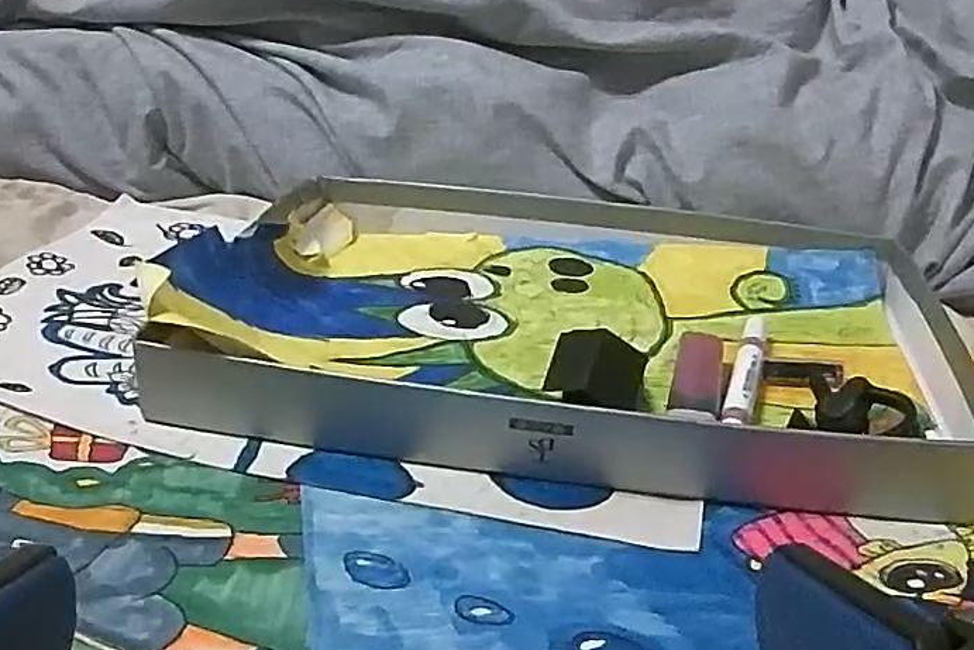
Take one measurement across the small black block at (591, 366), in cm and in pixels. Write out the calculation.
Physical size ≈ 3.9 cm
Edge pixels: (550, 362), (643, 372)
Size in pixels = sqrt((643 - 550)^2 + (372 - 362)^2) = 94 px
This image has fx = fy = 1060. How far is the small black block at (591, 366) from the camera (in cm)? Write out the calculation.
Depth = focal length * physical size / size in pixels = 1060 * 3.9 / 94 = 44.0 cm
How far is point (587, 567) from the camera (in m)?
0.348
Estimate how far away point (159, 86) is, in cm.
68.6
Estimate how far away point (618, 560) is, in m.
0.351
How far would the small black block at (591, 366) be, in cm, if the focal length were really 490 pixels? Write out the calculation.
Depth = focal length * physical size / size in pixels = 490 * 3.9 / 94 = 20.3 cm
